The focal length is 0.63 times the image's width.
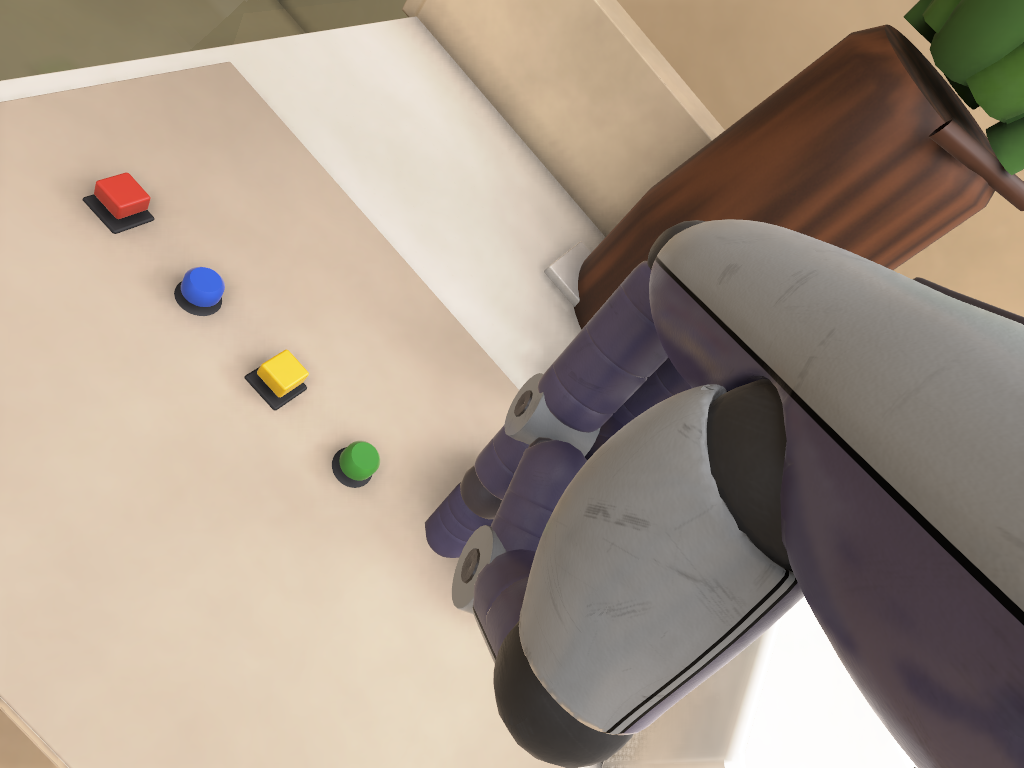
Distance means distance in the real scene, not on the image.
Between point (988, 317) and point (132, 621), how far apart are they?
0.403 metres

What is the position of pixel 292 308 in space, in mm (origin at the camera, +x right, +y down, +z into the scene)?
(-167, -57, 499)

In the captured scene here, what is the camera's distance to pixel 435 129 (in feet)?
2.330

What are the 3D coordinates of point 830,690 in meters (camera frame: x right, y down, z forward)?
(0.313, 0.301, 0.646)

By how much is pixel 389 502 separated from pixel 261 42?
1.492 ft

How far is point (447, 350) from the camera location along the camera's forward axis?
570mm

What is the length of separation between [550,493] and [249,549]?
0.324 meters

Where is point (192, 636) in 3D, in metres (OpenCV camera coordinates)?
(-0.178, 0.140, 0.365)

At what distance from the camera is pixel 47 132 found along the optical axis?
451 millimetres

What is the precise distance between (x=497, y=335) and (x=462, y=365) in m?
0.064

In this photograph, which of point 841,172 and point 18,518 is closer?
point 18,518

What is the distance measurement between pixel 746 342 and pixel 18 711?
38.2 cm

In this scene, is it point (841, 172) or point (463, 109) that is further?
point (463, 109)

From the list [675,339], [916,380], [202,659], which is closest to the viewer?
[916,380]

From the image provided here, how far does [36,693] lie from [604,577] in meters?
0.357

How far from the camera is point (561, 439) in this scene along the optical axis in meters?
0.155

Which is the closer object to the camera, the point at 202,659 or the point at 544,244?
the point at 202,659

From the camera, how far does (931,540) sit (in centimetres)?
5.5

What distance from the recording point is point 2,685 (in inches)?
12.29

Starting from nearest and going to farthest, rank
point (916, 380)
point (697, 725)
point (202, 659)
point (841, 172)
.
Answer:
point (916, 380) < point (202, 659) < point (697, 725) < point (841, 172)

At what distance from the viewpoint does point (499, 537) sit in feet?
0.458

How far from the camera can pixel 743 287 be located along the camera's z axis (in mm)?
96

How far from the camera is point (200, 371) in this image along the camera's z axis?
436 mm
